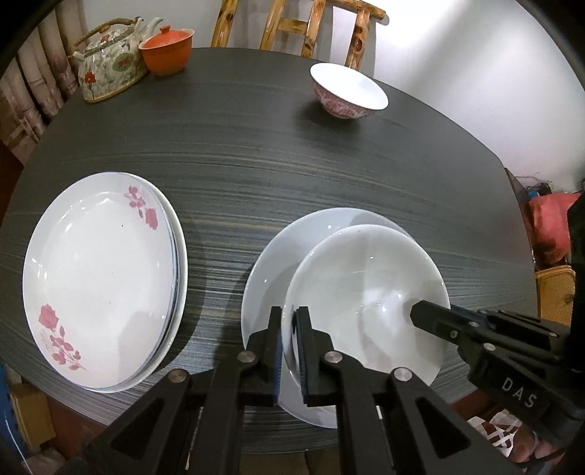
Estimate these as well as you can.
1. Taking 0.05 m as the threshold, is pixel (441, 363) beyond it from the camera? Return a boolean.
true
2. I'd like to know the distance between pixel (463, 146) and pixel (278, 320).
around 0.573 m
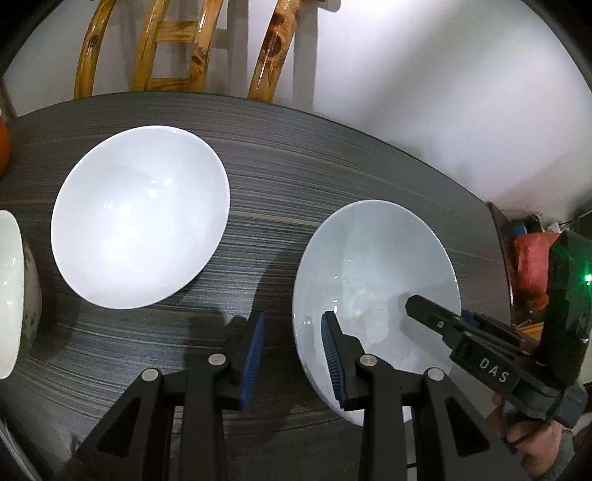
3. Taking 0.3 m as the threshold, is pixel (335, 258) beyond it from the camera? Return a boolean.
false
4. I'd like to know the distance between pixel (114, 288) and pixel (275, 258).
around 0.114 m
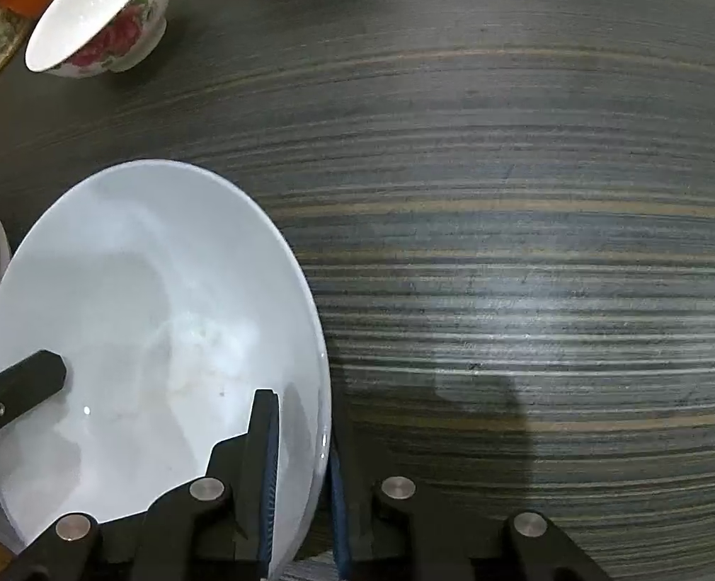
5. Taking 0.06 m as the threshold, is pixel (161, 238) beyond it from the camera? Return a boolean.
true
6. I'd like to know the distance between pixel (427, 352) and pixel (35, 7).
around 0.456 m
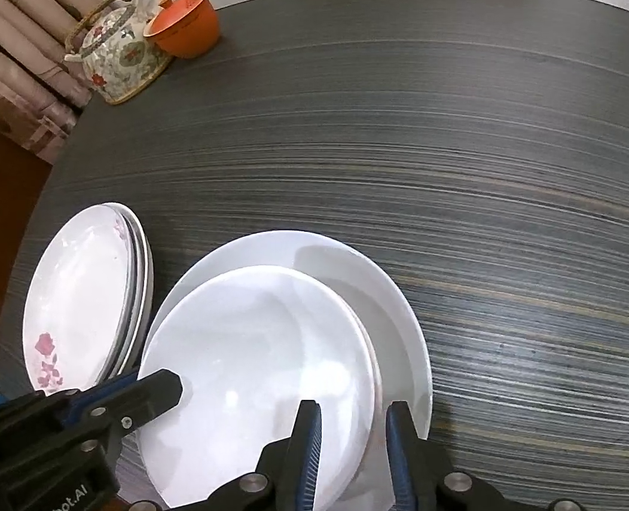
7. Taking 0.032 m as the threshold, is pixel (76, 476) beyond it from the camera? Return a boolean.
true
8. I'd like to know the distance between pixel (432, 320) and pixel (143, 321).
around 0.188 m
